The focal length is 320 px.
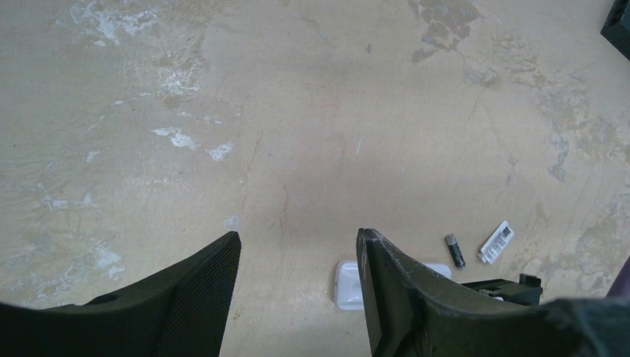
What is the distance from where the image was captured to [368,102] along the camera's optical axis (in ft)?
1.137

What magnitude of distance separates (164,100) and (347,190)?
197 millimetres

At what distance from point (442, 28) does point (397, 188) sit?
0.648 ft

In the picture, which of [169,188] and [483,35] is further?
[483,35]

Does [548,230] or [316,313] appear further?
[548,230]

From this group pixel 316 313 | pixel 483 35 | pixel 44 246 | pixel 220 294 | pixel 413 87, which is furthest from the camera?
pixel 483 35

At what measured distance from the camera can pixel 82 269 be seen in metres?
0.271

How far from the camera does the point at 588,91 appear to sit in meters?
0.437

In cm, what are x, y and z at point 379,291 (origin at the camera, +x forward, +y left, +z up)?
(12.3, -2.3, -4.2)

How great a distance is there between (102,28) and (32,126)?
0.102 metres

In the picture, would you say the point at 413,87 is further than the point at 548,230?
No

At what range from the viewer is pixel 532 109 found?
0.409 metres

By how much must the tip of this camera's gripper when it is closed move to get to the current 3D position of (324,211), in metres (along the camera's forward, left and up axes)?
(0.183, -0.012, -0.007)

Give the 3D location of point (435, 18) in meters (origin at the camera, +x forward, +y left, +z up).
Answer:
(0.372, -0.136, 0.191)

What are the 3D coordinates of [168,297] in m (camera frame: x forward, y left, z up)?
(0.078, 0.037, -0.029)

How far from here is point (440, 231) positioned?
369mm

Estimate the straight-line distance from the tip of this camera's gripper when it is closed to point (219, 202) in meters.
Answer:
0.178

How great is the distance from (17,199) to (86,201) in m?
0.049

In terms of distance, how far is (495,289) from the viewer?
0.254m

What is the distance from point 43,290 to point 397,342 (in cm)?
30.7

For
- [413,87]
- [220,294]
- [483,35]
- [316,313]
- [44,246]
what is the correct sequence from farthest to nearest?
1. [483,35]
2. [413,87]
3. [316,313]
4. [44,246]
5. [220,294]

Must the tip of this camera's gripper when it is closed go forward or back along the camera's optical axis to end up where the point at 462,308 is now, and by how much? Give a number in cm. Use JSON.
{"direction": "back", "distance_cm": 8.3}

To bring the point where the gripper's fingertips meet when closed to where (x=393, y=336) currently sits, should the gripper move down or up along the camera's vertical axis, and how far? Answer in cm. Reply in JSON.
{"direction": "down", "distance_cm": 2.6}

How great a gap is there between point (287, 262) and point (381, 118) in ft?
0.601

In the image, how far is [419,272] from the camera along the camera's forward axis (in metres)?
0.094

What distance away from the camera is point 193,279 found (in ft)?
0.304

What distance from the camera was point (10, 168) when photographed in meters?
0.259
